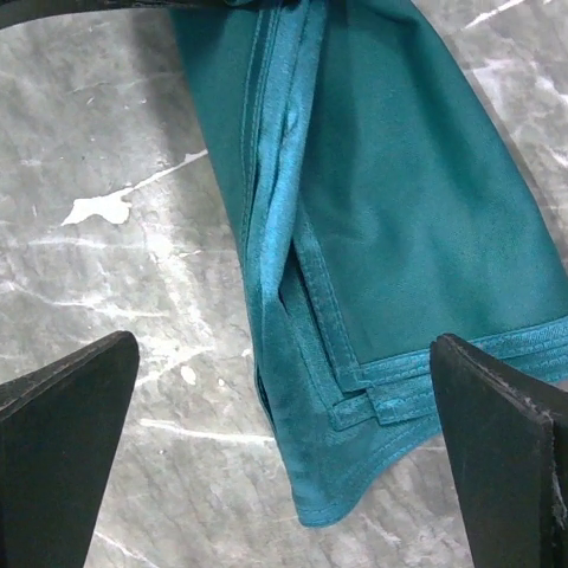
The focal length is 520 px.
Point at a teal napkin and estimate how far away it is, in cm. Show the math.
Position in the image: (395, 247)
Edges: (242, 271), (522, 180)
Span in the image = √((522 - 242)² + (271 - 180)²) = 294 px
True span ≈ 10.6 cm
Depth = focal length × true span / span in the image = 520 × 10.6 / 294 = 18.7 cm
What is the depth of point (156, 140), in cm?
21.9
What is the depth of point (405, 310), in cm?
19.7
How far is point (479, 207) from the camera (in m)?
0.189
